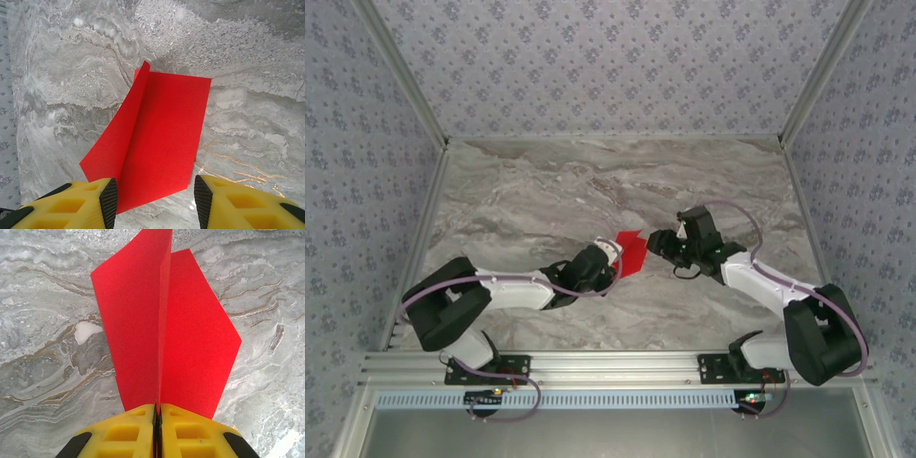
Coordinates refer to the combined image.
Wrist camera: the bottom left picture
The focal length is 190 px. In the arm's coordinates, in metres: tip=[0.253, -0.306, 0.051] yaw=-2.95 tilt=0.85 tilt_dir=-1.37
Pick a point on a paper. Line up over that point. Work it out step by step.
Paper: at (190, 339)
Where the gripper would land: (157, 416)
Offset right in the image ≈ 0.025 m
Offset up in the image ≈ 0.054 m
Image right, in the arm's axes = (cos(yaw), sin(yaw)) = (cos(-2.95), sin(-2.95)) = (-0.982, -0.190)
Image up, in the arm's axes = (-sin(yaw), cos(yaw)) = (0.190, -0.982)
Move = offset right * image right + offset up * image up = 0.025 * (-0.982, -0.190) + 0.054 * (0.190, -0.982) = (-0.014, -0.058) m
Target = tip + move = (0.253, -0.306) + (-0.014, -0.058) = (0.239, -0.364) m
Length of the move = sqrt((-0.014)^2 + (-0.058)^2) = 0.060 m
Lined up to begin with (within 0.02 m)? 0.060 >= 0.02, so no
